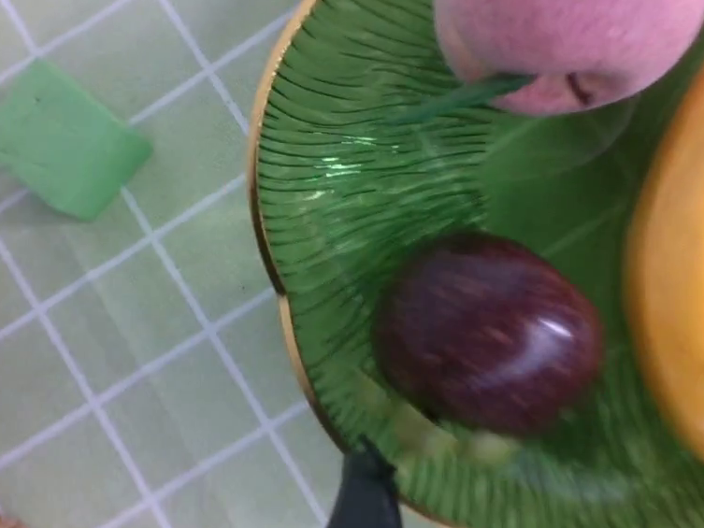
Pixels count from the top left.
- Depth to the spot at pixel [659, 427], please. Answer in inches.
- It's about 9.4 in away.
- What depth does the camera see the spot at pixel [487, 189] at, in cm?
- Roughly 28.9 cm from the viewpoint.
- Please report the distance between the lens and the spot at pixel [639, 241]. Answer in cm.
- Approximately 23.4 cm.
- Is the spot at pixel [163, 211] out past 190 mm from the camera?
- Yes.
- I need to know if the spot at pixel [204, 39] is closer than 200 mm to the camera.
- No.
